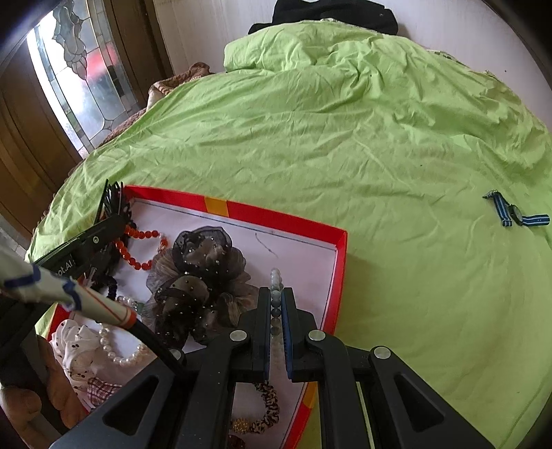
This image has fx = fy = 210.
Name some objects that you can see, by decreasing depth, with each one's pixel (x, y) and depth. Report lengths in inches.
brown blanket: [159, 89]; 16.4 in
red and white tray: [309, 256]; 7.2 in
orange beaded bracelet: [131, 232]; 6.7 in
white pearl bracelet: [142, 350]; 5.3 in

